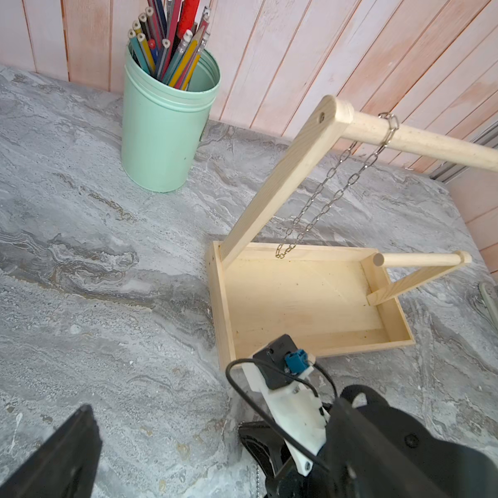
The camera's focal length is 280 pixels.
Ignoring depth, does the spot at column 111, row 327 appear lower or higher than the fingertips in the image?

higher

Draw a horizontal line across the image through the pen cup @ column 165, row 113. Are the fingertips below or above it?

below

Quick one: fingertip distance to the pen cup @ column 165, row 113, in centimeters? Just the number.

29.5

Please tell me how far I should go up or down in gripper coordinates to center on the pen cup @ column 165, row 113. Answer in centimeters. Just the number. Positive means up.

8.0

